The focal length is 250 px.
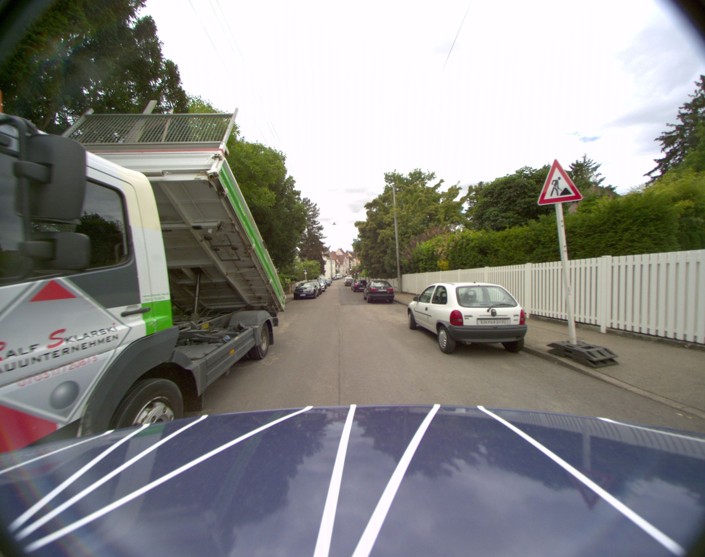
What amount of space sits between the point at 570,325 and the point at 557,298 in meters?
0.72

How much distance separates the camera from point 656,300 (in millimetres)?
4476

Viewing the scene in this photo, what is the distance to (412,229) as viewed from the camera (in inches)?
857

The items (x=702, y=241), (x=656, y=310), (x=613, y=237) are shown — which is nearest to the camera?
(x=656, y=310)

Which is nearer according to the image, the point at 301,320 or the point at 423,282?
the point at 301,320

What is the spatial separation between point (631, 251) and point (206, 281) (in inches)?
350

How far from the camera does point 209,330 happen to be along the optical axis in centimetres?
444

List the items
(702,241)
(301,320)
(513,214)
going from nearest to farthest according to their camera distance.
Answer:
(301,320)
(513,214)
(702,241)

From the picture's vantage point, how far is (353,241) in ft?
135

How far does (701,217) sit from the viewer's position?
23013 mm

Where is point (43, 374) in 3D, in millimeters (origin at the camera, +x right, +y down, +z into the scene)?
(-1705, 511, 1359)

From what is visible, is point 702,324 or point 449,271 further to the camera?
point 449,271

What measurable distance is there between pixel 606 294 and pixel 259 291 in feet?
24.4

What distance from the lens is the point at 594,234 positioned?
19.7 feet

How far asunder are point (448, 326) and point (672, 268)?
3.85 meters

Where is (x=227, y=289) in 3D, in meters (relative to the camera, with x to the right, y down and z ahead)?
(-2.50, 0.16, 4.88)

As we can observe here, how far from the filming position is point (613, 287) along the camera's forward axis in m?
5.19

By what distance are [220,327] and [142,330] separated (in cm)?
288

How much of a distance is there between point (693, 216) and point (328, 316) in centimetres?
3641

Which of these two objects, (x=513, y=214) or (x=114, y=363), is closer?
(x=114, y=363)

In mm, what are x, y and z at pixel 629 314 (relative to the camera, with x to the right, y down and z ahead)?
(5446, 660, 4887)

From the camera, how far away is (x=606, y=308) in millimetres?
5301

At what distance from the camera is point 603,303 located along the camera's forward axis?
5.37 m
